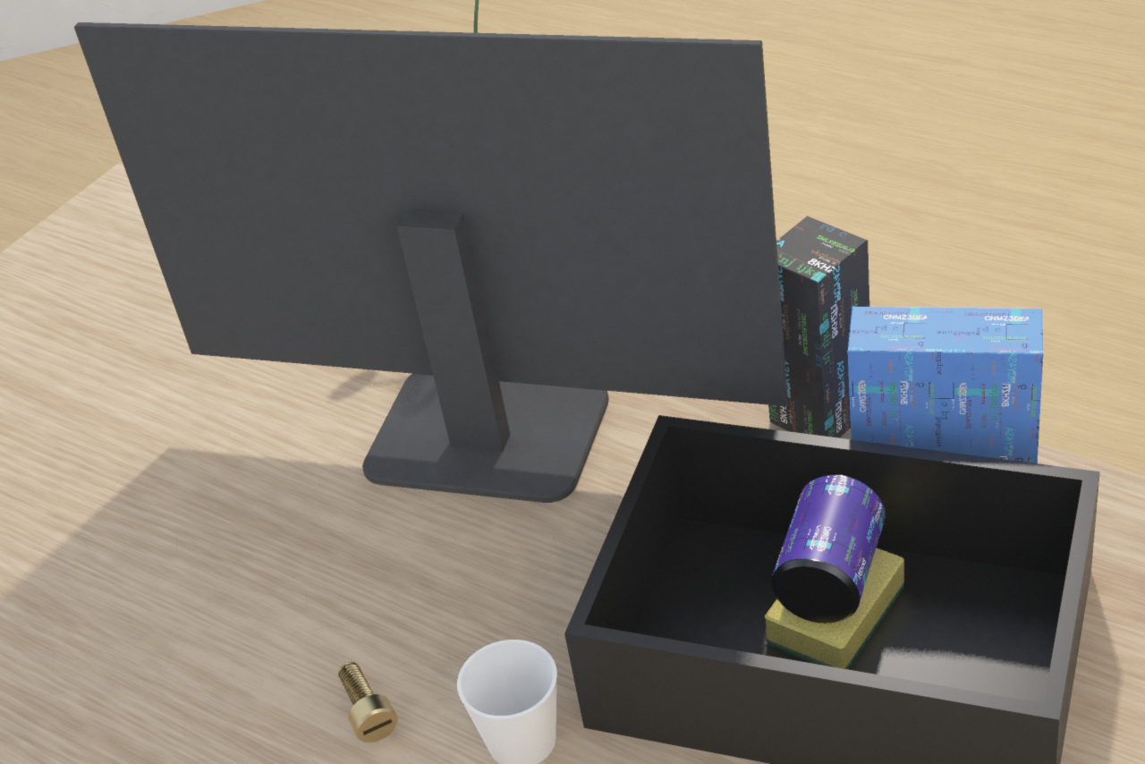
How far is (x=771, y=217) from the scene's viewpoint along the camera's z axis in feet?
4.827

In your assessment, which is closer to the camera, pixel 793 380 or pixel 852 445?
pixel 852 445

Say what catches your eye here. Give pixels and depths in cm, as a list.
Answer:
- cup (512, 691): 146.4 cm
- monitor (461, 224): 155.7 cm

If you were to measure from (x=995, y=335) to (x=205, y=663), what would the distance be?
0.752 m

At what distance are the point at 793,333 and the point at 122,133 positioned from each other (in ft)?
2.110

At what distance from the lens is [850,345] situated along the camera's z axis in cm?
149.5

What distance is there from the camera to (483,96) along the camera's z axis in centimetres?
147.0

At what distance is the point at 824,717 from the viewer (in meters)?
1.347

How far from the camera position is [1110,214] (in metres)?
2.909

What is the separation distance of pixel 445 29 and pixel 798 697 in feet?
8.447

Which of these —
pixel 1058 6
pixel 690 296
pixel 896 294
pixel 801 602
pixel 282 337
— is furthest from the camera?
pixel 1058 6

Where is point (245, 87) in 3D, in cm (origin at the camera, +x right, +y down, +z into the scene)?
(-28.6, -25.8, 153.4)

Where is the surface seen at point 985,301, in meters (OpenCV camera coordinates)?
(0.656, -0.129, 2.785)

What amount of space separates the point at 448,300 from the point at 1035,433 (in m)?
0.534

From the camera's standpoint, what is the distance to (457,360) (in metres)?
1.650

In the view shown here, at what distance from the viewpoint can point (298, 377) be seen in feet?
6.108

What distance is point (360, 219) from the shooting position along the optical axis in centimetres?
160.1

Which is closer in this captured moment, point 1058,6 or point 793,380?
point 793,380
